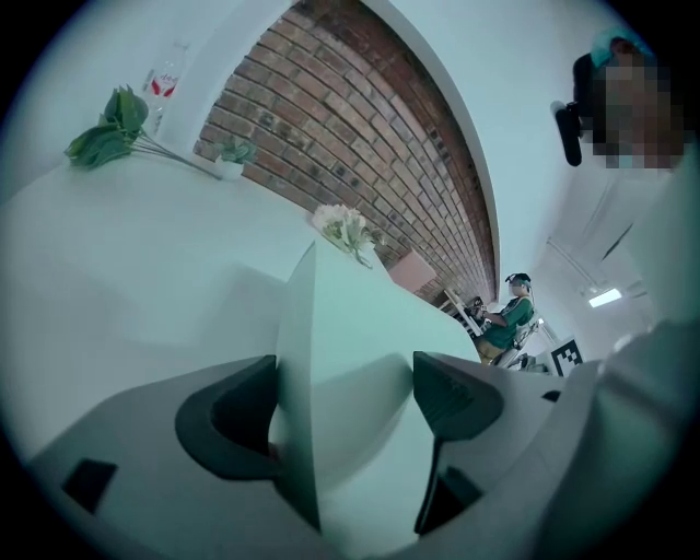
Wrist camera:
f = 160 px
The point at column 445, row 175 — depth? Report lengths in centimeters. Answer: 71.7
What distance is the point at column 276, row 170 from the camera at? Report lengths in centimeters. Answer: 50.7
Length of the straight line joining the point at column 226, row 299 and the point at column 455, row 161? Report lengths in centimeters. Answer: 107.1
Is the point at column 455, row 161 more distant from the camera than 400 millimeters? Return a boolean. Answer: true
